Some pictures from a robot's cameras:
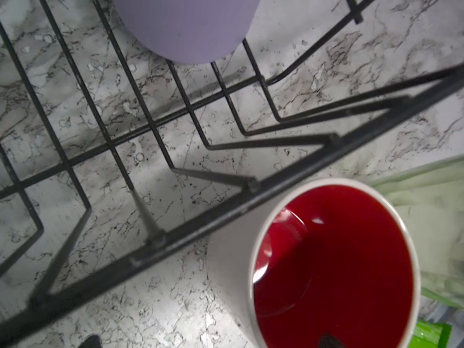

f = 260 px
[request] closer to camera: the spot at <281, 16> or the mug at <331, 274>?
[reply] mug at <331, 274>
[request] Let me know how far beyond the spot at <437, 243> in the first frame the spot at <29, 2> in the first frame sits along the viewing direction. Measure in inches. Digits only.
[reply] 1.0
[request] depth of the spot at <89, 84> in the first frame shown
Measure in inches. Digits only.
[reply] 6.5
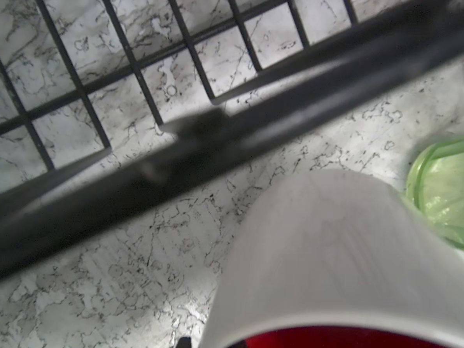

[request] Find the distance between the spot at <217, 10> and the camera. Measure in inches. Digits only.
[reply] 5.7
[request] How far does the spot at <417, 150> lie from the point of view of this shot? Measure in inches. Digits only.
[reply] 6.6
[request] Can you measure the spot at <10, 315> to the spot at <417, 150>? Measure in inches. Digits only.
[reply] 9.6
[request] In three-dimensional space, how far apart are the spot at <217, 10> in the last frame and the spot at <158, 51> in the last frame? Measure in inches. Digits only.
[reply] 1.5
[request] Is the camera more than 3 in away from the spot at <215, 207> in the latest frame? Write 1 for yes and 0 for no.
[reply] 1
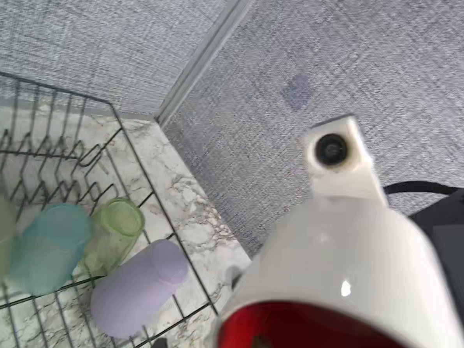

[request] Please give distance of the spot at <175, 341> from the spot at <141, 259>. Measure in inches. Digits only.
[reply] 8.1
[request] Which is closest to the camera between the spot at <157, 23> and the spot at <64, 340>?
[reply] spot at <64, 340>
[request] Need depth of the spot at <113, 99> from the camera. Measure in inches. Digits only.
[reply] 27.8
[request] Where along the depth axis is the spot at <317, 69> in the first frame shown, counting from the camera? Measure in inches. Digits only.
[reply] 8.8
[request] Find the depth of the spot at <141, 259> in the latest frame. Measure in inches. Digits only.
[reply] 11.6
